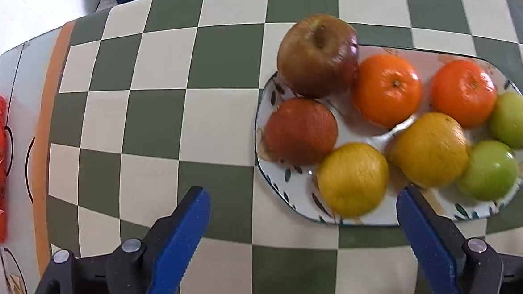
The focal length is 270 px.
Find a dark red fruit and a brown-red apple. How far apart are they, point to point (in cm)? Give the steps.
Dark red fruit: pixel (301, 130), depth ≈ 20.1 cm
Brown-red apple: pixel (317, 55), depth ≈ 19.1 cm
Offset in the image plane ≈ 5.5 cm
Depth offset = 20.1 − 19.1 = 1.0 cm
Total distance = √(offset in the image plane² + depth offset²) = √(5.5² + 1.0²) = 5.6 cm
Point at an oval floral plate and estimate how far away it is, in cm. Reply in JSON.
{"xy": [282, 190], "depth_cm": 22.0}
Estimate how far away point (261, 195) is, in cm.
24.7
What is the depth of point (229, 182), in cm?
25.1
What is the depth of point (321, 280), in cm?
22.5
